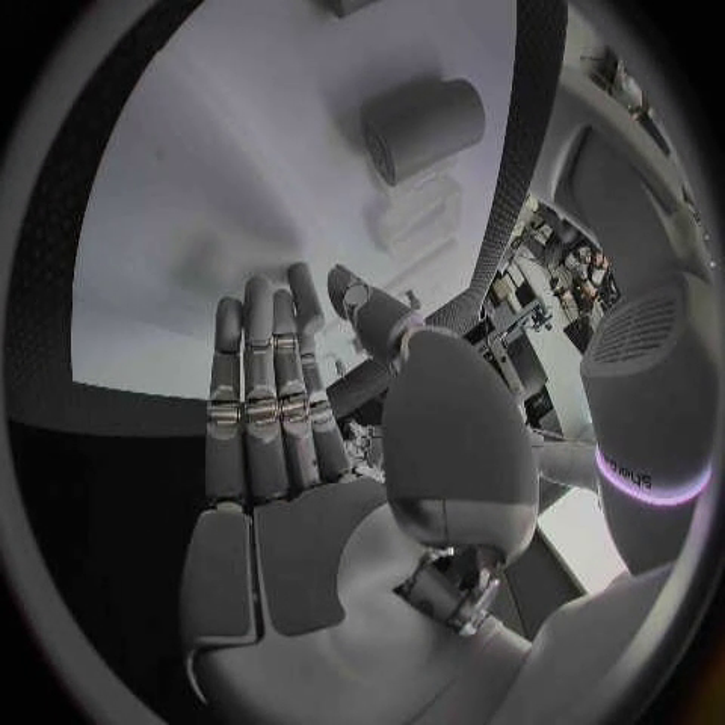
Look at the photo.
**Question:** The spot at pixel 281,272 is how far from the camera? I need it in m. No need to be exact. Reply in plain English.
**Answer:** Roughly 0.13 m from the viewpoint.

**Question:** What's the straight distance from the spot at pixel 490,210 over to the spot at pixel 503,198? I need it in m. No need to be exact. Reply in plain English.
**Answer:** Close to 0.02 m.

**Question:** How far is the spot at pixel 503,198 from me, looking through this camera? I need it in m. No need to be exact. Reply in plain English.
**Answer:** Looks like 0.17 m.

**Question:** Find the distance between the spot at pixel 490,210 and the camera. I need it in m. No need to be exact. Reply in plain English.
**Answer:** Somewhere near 0.18 m.

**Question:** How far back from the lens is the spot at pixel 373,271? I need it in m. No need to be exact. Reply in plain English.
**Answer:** 0.18 m or so.

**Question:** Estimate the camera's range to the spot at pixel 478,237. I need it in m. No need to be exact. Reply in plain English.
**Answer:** 0.21 m from the camera.

